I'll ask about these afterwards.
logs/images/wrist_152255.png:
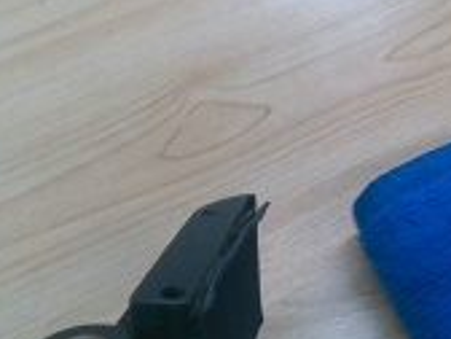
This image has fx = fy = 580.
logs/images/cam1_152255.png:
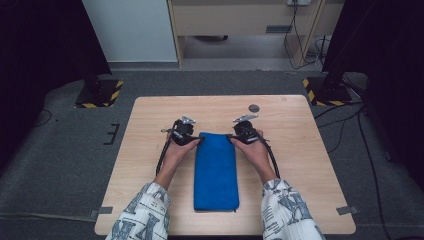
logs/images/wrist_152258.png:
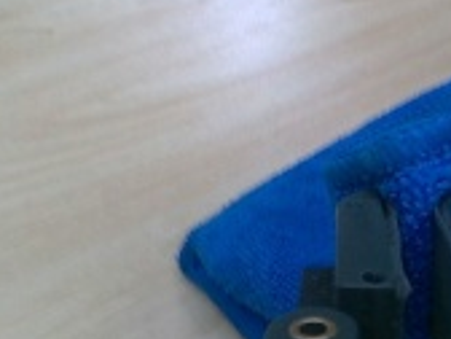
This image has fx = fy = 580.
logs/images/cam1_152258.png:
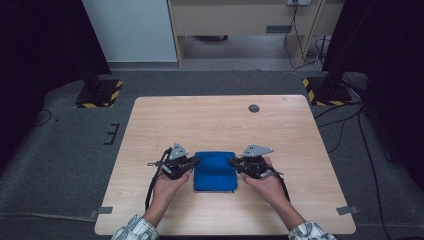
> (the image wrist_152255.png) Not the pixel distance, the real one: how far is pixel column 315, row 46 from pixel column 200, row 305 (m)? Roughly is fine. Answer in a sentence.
Going straight from pixel column 315, row 46 to pixel column 200, row 305 covers 0.12 m.
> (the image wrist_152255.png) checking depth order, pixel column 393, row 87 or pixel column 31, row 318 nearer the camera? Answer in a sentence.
Looking at pixel column 393, row 87 and pixel column 31, row 318, the camera sits closer to pixel column 31, row 318.
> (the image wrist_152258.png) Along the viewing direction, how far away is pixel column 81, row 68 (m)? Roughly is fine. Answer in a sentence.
Relative to the camera, pixel column 81, row 68 sits at a depth of 0.25 m.
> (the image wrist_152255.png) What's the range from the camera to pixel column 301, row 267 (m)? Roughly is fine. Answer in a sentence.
Along the camera's viewing axis, pixel column 301, row 267 is 0.14 m out.
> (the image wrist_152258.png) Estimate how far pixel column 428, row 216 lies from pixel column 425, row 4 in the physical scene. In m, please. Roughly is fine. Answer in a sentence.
Taking depth into account, pixel column 425, row 4 and pixel column 428, row 216 are 0.20 m apart.
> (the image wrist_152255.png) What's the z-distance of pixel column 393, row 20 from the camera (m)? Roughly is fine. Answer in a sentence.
Pixel column 393, row 20 is at a depth of 0.17 m.
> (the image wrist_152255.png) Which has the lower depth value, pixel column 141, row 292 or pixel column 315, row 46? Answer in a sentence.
Looking at pixel column 141, row 292 and pixel column 315, row 46, what sits nearer the lens is pixel column 141, row 292.
